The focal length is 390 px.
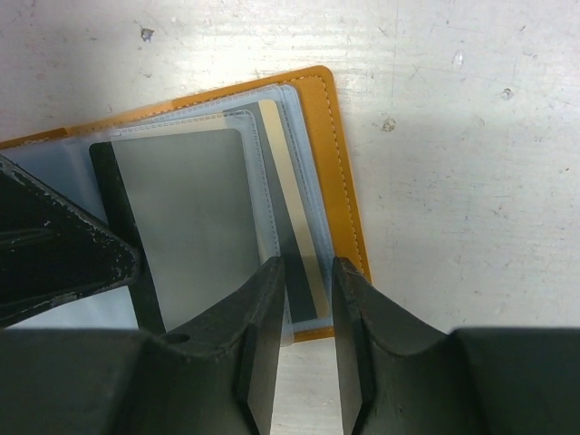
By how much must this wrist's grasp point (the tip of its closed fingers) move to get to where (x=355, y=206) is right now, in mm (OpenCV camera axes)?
(19, -22, 1)

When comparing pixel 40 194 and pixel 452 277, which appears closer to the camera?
pixel 40 194

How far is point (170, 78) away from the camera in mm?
148

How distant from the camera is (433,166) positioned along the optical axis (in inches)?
5.68

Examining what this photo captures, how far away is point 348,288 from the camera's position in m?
0.106

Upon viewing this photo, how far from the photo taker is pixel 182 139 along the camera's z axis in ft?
0.489

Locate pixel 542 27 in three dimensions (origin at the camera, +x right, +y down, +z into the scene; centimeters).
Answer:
(8.8, -6.6, 13.0)

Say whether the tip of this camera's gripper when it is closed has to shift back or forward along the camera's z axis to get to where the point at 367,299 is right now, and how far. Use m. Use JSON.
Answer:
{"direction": "back", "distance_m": 0.052}

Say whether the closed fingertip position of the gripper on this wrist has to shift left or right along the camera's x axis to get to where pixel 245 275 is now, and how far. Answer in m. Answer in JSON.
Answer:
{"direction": "left", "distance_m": 0.024}

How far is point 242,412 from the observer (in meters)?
0.068

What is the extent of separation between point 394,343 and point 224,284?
0.102 metres

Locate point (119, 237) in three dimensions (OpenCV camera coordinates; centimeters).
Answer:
(-6.1, 0.7, 14.5)

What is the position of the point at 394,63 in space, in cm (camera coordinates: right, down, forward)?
(3.7, -5.5, 13.8)

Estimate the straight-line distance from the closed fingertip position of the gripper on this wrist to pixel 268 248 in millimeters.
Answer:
16

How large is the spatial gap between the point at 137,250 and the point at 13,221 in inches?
1.66

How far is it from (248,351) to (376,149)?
0.096 m

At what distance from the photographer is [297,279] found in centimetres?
15.5

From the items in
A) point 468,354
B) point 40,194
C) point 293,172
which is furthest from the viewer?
point 293,172

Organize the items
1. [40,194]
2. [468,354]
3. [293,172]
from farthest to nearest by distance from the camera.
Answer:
1. [293,172]
2. [40,194]
3. [468,354]

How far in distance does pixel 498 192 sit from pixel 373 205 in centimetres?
4.7

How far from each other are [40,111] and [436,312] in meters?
0.175

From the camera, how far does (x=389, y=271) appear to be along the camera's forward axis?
0.155 m

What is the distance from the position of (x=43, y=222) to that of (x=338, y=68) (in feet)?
0.359

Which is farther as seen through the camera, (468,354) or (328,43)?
(328,43)

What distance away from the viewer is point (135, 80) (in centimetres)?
14.9

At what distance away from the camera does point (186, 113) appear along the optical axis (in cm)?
14.7
